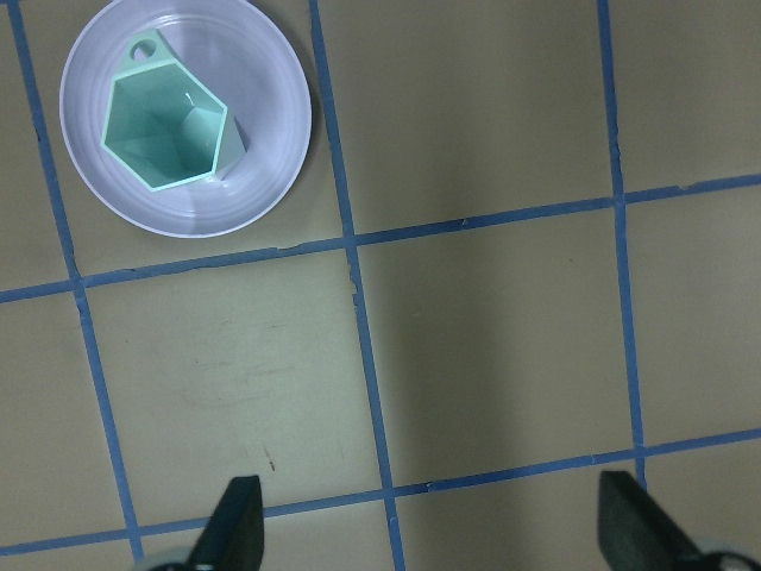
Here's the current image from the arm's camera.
[request] Do you know how far the fingertips are from the plate seen at (262,167)?
[reply] 36.8 cm
